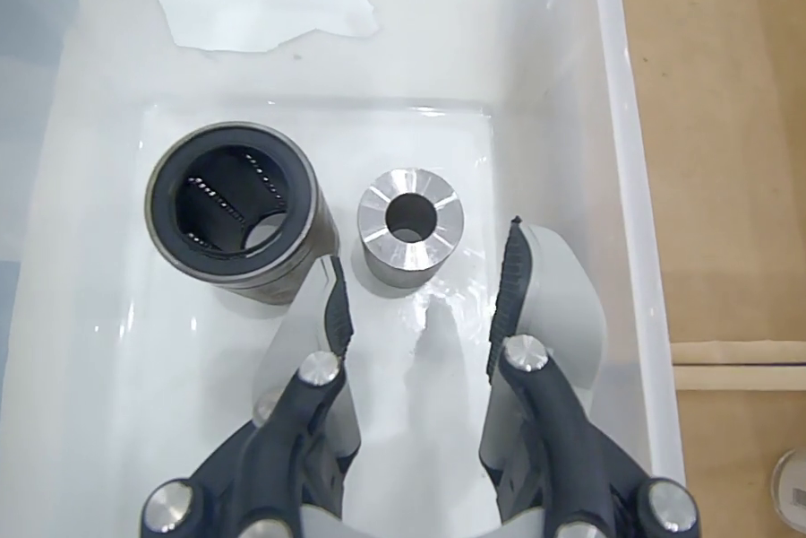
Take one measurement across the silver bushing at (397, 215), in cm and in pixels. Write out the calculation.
Real size ≈ 3.9 cm
Edge pixels: (368, 186), (444, 262)
Size in the image = √((444 - 368)² + (262 - 186)²) = 107 px
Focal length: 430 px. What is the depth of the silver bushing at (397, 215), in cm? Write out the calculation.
Distance = focal length · real size / size in the image = 430 · 3.9 / 107 = 15.7 cm
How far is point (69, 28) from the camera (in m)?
0.151
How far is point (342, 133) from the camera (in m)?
0.212
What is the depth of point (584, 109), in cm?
13.6
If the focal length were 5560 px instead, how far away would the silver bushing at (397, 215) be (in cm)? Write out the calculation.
Distance = focal length · real size / size in the image = 5560 · 3.9 / 107 = 202.7 cm
